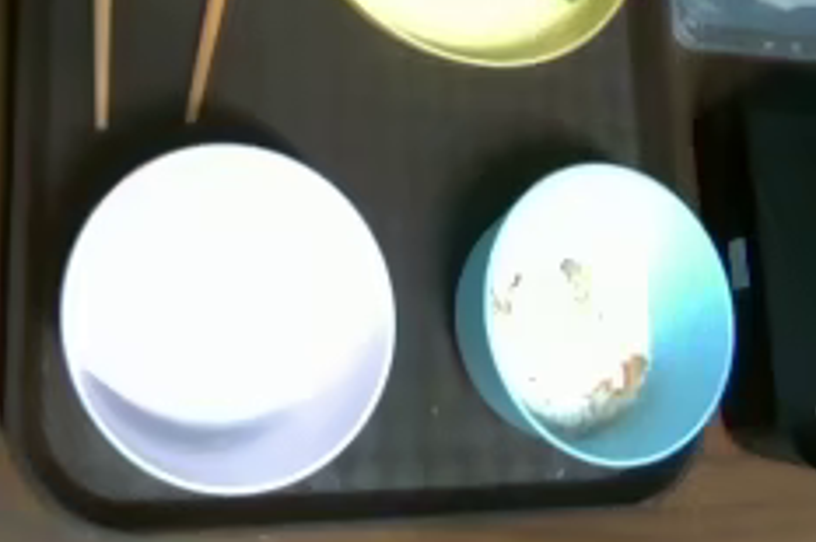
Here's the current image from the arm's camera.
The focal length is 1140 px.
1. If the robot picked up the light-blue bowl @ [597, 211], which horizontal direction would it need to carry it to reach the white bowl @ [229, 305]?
left
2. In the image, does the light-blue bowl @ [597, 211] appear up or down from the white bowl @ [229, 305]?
up
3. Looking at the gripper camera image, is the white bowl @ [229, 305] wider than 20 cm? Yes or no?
No
